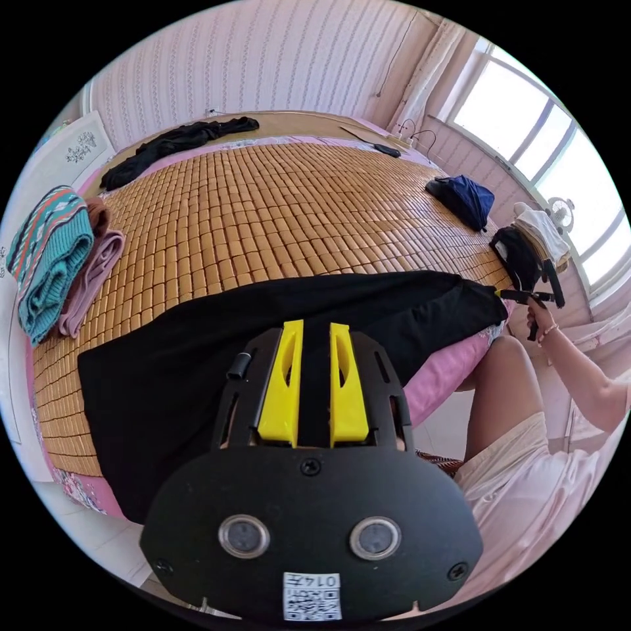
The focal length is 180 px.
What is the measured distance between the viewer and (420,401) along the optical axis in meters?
0.28

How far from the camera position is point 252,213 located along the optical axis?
0.36 m

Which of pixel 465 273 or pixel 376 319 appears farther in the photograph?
pixel 465 273

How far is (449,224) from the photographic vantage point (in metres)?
0.55

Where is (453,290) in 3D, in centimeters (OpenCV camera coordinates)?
(33.2, -7.5, 37.8)

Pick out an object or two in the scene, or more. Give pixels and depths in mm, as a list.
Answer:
- black long pants (197, 355): 217 mm
- bamboo bed mat (263, 210): 368 mm

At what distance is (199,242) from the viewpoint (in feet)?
1.00

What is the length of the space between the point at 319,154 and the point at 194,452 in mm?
934

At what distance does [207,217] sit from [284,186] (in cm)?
22.5

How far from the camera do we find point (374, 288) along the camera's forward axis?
326 millimetres

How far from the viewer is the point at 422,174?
0.74 metres

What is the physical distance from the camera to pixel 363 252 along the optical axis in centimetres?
37.6

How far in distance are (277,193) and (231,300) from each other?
0.34 meters

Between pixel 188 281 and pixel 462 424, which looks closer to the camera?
pixel 188 281

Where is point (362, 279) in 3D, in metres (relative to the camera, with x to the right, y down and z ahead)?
(0.082, -0.076, 0.329)

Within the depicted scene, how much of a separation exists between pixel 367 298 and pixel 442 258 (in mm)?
326

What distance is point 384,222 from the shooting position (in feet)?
1.46

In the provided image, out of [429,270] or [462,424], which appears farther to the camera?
[462,424]
